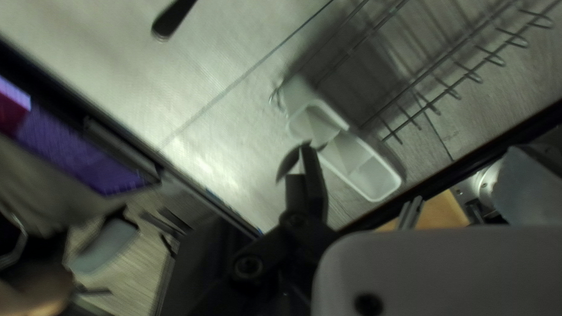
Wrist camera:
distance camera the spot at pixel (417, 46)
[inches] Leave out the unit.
14.7
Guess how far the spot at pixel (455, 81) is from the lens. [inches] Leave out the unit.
15.8
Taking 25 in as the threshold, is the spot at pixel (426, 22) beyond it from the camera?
no
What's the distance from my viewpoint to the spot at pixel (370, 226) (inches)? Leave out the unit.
20.3
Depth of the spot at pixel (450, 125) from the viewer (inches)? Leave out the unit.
17.3
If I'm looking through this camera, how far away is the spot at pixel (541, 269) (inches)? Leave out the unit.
2.8
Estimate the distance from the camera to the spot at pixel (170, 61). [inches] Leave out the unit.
14.1
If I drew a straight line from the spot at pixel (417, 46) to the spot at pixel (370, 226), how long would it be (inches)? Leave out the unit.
11.2
